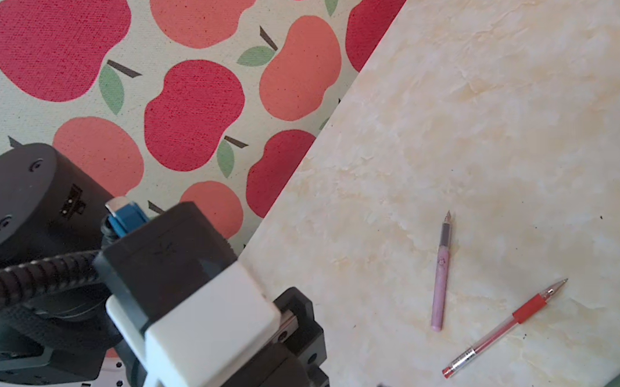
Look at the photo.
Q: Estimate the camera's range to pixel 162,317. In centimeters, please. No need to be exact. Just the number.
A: 11
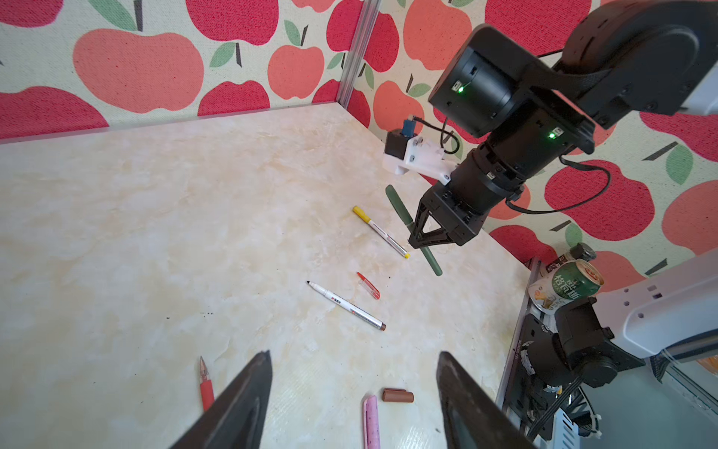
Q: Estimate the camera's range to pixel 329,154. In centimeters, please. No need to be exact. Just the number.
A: 61
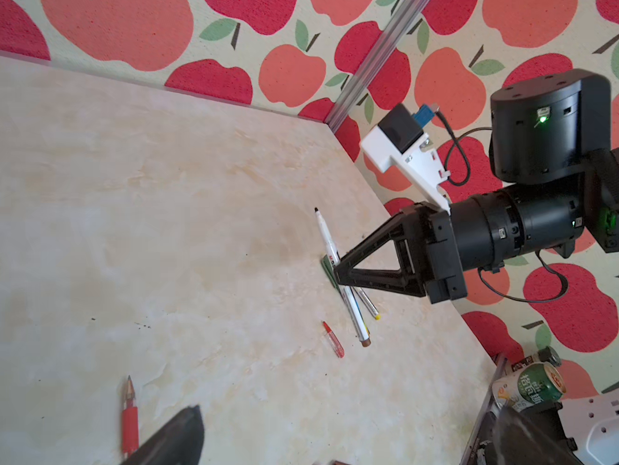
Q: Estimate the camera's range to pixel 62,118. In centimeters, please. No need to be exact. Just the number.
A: 42
